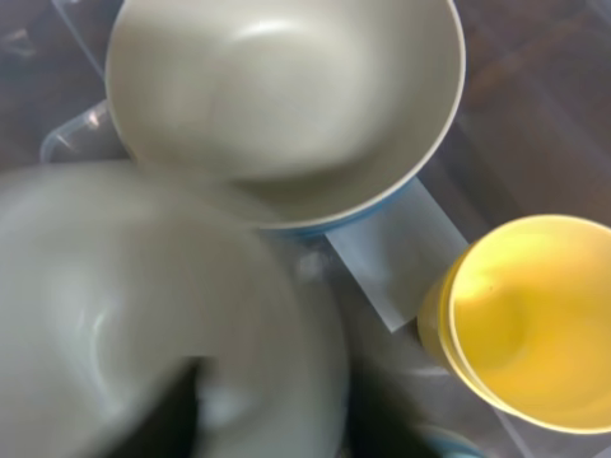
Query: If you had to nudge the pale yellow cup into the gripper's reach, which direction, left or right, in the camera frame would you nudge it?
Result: Left
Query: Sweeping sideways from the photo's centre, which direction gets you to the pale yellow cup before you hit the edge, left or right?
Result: Right
